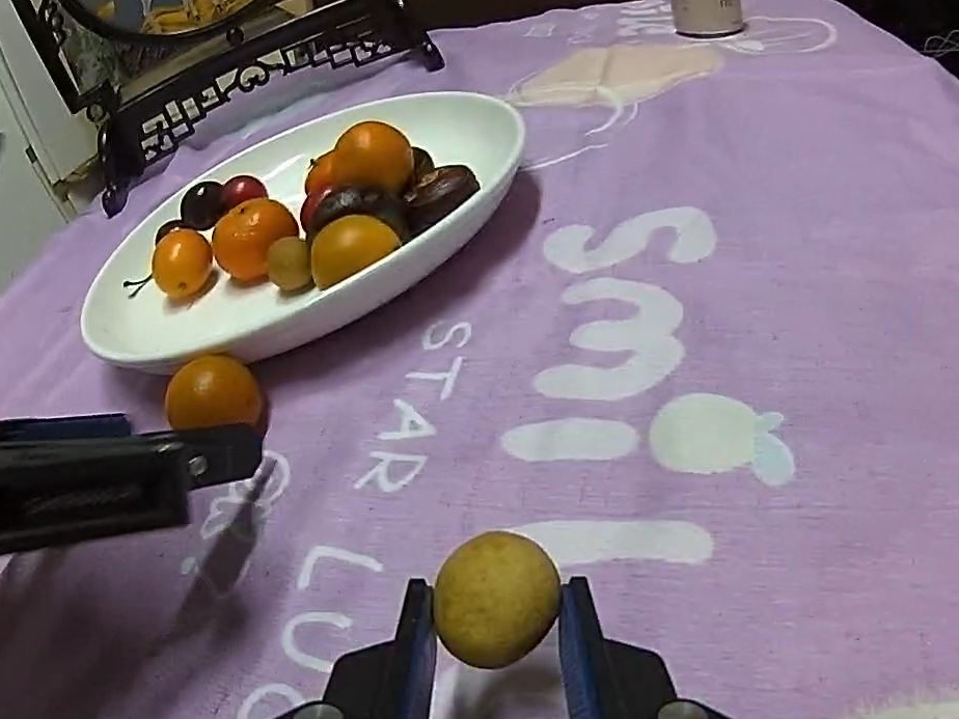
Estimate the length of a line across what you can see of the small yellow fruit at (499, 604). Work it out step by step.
True size ≈ 2.3 cm
Edge pixels: (457, 547), (533, 649)
Size in pixels = sqrt((533 - 457)^2 + (649 - 547)^2) = 127 px
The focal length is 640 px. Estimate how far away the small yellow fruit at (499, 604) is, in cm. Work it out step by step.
Depth = focal length * true size / size in pixels = 640 * 2.3 / 127 = 11.6 cm
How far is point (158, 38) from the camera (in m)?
0.500
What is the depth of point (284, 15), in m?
1.090
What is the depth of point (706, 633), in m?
0.135
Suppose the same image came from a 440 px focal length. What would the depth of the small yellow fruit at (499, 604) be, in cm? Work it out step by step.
Depth = focal length * true size / size in pixels = 440 * 2.3 / 127 = 8.0 cm
